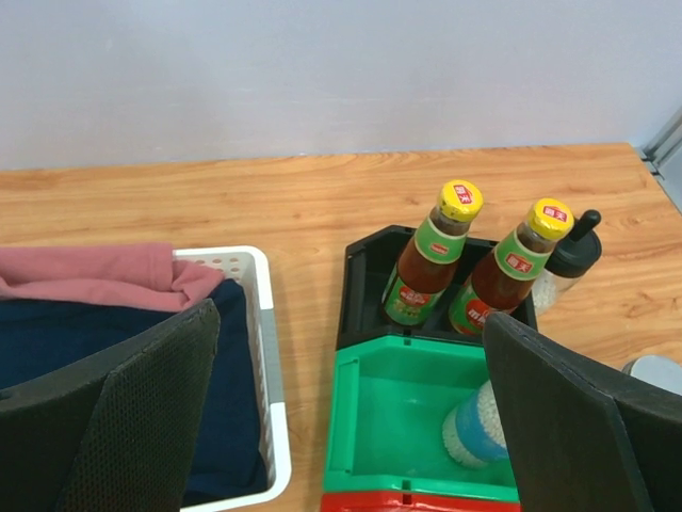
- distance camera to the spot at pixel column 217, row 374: 379 millimetres
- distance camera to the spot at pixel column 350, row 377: 405 millimetres
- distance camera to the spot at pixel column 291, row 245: 525 millimetres
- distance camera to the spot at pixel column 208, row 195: 550 millimetres
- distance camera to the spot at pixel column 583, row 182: 651 millimetres
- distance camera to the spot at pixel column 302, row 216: 551 millimetres
